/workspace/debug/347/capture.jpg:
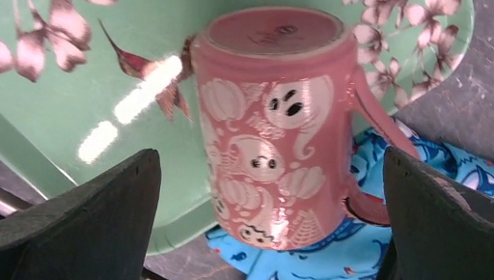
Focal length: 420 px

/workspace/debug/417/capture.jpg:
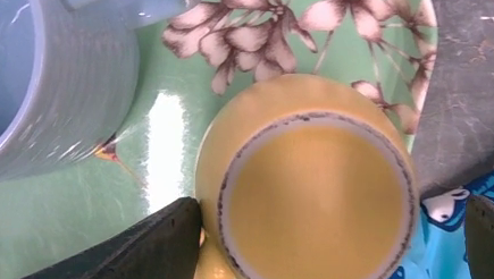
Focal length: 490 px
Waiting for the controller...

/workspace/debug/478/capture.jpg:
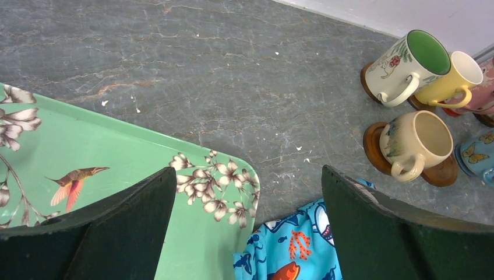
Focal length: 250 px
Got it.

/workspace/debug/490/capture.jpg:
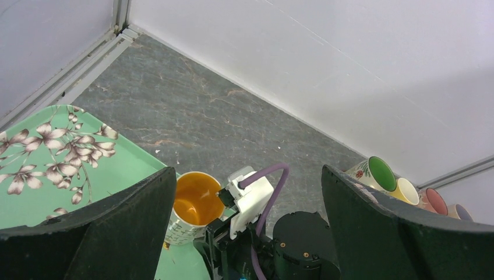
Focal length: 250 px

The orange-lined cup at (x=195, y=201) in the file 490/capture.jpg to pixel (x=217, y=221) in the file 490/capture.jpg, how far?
Close to 17.2 cm.

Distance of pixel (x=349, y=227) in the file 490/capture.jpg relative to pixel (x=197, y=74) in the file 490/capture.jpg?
~65.4 cm

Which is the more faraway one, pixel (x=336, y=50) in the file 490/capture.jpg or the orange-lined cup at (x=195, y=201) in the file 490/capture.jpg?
Probably pixel (x=336, y=50) in the file 490/capture.jpg.

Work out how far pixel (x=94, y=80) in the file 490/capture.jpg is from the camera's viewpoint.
It's 53.4 cm away.

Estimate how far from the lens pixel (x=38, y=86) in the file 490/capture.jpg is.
Depth: 49.6 cm.

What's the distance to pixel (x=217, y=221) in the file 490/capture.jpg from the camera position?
Approximately 30.4 cm.

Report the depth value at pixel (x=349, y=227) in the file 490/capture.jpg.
10.7 cm from the camera.

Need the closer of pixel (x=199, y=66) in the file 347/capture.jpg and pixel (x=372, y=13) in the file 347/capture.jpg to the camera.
It looks like pixel (x=199, y=66) in the file 347/capture.jpg is nearer.

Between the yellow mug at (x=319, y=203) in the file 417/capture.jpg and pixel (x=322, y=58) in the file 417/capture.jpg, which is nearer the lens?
The yellow mug at (x=319, y=203) in the file 417/capture.jpg is closer.

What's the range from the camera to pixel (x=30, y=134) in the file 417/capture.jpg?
Close to 15.6 cm.

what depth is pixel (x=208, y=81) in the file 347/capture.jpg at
19.5 cm.

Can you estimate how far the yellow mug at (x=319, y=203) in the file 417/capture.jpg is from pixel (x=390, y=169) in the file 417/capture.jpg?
Roughly 2.0 cm in a straight line.

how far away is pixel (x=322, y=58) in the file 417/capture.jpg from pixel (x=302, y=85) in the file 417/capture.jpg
Around 9.8 cm.

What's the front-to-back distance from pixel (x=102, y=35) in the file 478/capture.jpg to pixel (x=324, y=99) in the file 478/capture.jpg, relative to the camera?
9.3 cm, approximately.

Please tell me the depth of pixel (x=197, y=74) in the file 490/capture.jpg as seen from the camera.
69.3 cm or so.

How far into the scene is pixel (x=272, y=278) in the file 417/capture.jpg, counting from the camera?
Roughly 12.9 cm.

